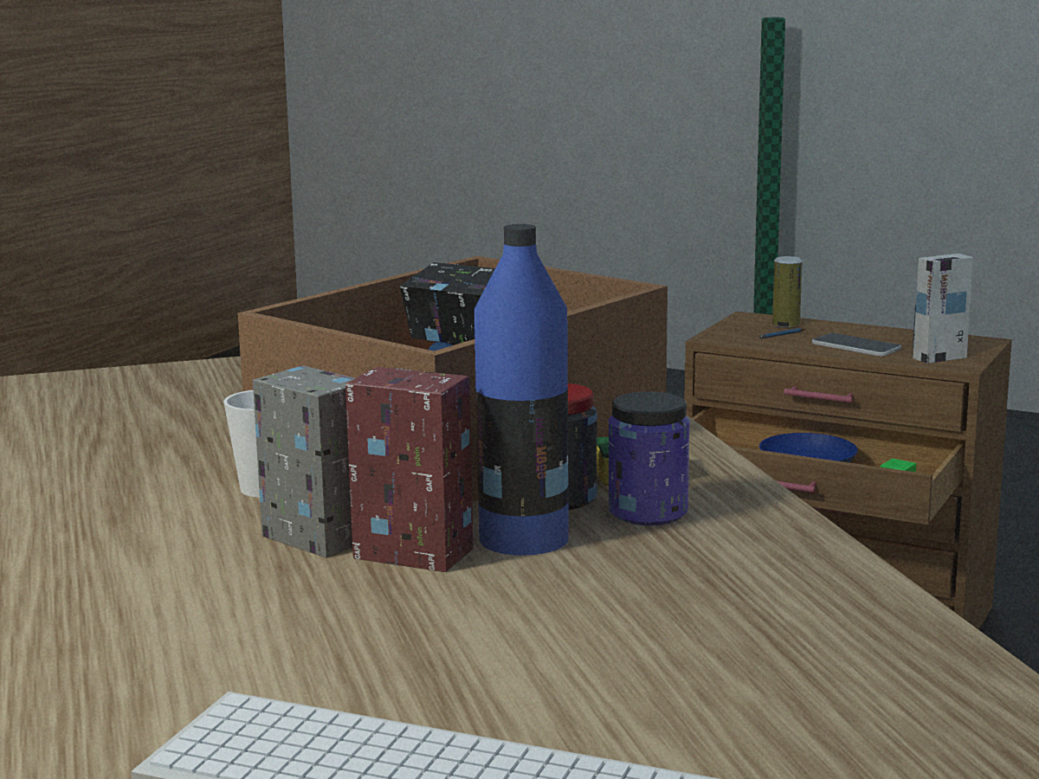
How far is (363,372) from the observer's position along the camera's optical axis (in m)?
1.690

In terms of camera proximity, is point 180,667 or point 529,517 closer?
point 180,667

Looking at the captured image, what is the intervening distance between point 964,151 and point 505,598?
10.630ft

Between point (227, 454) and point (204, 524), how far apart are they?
22.6 cm

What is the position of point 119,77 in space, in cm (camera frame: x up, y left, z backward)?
(88.8, 113.9, -461.2)

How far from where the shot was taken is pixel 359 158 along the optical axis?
5.255 metres

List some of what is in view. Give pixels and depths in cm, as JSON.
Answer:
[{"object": "jar", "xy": [648, 458], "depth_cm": 160.2}, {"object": "box", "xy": [409, 467], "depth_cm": 150.1}]

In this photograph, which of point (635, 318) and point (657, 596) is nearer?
point (657, 596)

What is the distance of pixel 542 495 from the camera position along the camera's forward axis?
154.3 cm

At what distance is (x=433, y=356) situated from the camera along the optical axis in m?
1.617

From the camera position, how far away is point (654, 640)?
136.7cm

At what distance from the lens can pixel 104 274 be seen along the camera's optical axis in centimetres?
465.5

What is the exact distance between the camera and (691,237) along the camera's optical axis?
4782 mm

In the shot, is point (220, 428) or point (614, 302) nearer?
point (614, 302)

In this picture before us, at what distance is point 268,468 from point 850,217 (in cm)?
323.2

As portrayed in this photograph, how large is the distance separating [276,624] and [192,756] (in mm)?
264

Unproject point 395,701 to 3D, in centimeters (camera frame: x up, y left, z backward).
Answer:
(-24.4, 9.7, -126.7)

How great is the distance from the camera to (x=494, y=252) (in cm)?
510.7
